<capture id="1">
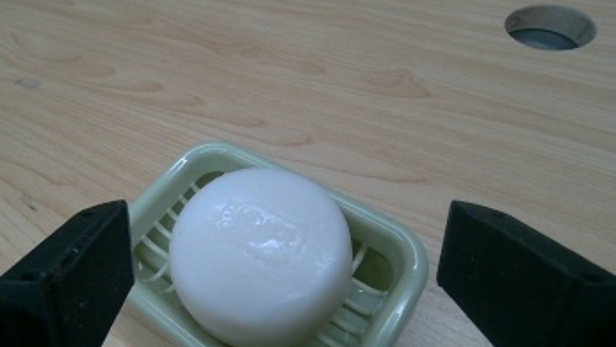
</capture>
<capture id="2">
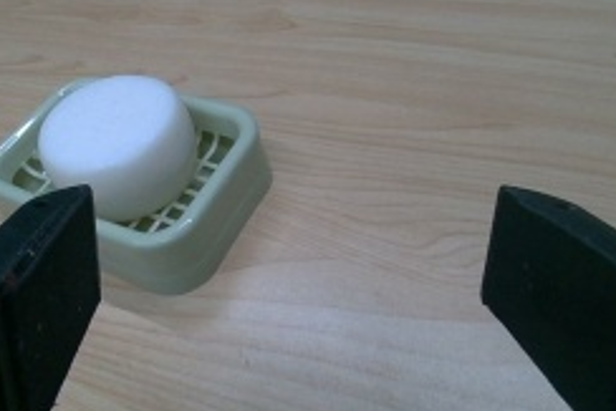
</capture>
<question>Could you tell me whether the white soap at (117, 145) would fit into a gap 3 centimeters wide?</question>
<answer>No</answer>
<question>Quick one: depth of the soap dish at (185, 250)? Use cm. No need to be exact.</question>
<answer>Approximately 22 centimeters</answer>
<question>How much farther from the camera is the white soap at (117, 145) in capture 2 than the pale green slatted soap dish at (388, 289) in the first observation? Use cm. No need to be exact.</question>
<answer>7 centimeters</answer>
